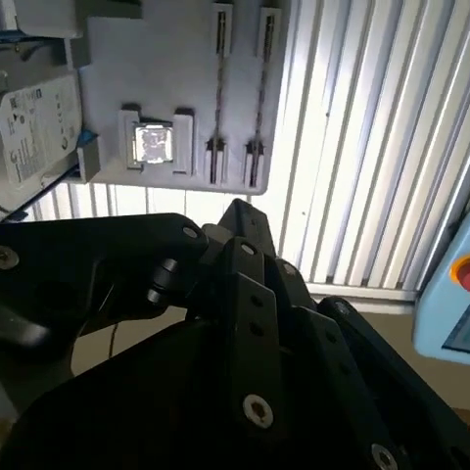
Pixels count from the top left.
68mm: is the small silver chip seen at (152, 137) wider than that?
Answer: No
